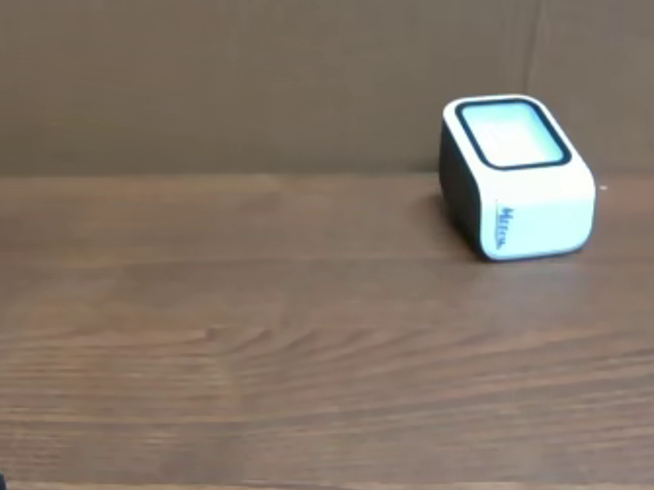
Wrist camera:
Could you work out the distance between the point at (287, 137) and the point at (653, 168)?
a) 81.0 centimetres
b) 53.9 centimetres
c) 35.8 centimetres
c) 35.8 centimetres
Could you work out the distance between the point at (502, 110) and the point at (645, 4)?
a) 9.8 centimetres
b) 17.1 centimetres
b) 17.1 centimetres
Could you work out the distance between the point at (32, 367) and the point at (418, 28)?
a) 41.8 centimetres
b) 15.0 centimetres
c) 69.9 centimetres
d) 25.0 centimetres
a) 41.8 centimetres
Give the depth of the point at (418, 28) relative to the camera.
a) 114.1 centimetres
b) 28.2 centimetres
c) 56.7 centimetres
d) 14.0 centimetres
c) 56.7 centimetres
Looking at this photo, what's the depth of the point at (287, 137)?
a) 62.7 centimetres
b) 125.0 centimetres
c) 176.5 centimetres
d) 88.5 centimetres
a) 62.7 centimetres
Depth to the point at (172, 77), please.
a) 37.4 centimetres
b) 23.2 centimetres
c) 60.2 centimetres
c) 60.2 centimetres
